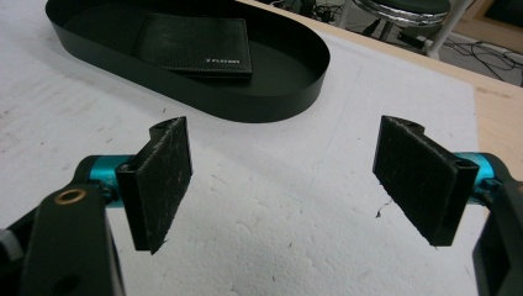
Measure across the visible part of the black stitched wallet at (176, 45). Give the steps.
Actual span ≈ 10.9 cm
Opposite edges: (137, 43), (248, 49)
Span in pixels = √((248 − 137)² + (49 − 43)²) = 111 px
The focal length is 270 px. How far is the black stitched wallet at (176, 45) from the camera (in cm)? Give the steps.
Depth = focal length × actual span ÷ span in pixels = 270 × 10.9 ÷ 111 = 26.5 cm
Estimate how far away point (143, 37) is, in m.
0.27
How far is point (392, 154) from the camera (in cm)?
10.2
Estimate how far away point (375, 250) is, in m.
0.17
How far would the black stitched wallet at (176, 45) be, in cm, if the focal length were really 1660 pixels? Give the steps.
Depth = focal length × actual span ÷ span in pixels = 1660 × 10.9 ÷ 111 = 163.0 cm
